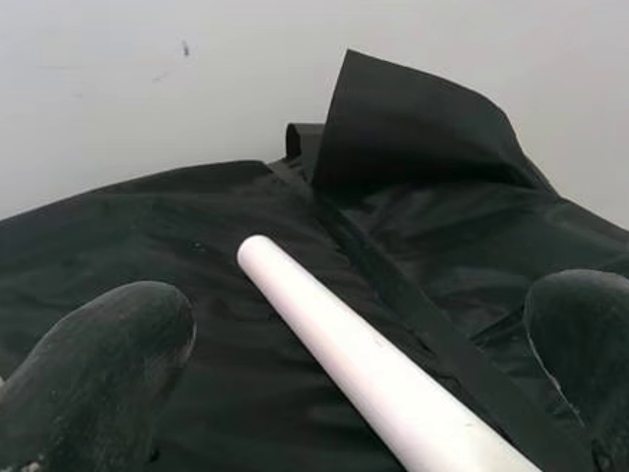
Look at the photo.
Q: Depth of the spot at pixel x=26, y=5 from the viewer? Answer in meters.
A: 0.435 meters
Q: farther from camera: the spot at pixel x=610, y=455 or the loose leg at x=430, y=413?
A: the loose leg at x=430, y=413
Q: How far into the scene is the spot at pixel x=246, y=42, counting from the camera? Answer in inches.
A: 19.1 inches
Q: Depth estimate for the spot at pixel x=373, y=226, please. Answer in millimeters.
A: 380 millimeters
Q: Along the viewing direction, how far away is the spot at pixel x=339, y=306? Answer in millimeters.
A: 263 millimeters
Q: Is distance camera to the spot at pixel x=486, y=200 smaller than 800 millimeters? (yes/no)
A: yes
